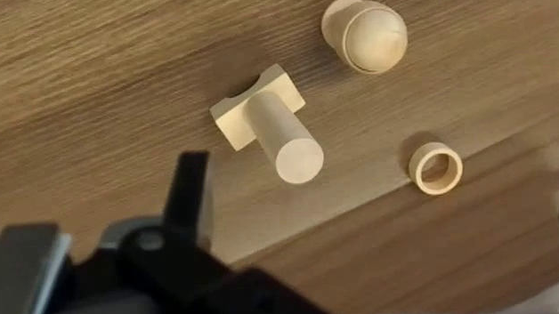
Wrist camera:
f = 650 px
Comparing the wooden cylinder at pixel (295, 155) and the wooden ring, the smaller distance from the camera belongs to the wooden cylinder.
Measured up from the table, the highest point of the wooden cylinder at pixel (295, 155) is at 11.9 centimeters.
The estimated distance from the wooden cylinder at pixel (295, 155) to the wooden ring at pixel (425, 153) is 18.1 centimeters.
